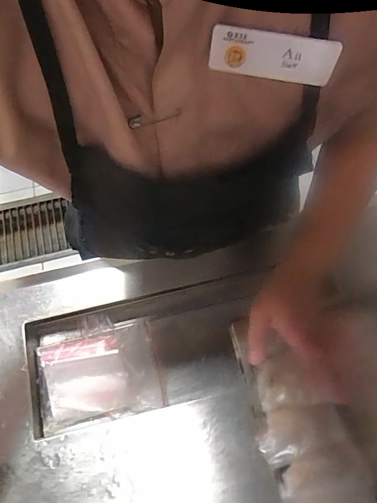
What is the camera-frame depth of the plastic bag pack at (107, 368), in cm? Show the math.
Opposite edges: (38, 383), (154, 357)
Actual size across the view: about 18.2 cm
Size in pixels = sqrt((154 - 38)^2 + (383 - 357)^2) = 119 px
Focal length: about 350 px
Distance from the camera = focal length * actual size / size in pixels = 350 * 18.2 / 119 = 53.5 cm
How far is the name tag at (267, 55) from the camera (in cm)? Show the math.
Opposite edges: (210, 46), (336, 64)
Actual size across the view: about 7.7 cm
Size in pixels = sqrt((336 - 210)^2 + (64 - 46)^2) = 127 px
Distance from the camera = focal length * actual size / size in pixels = 350 * 7.7 / 127 = 21.2 cm
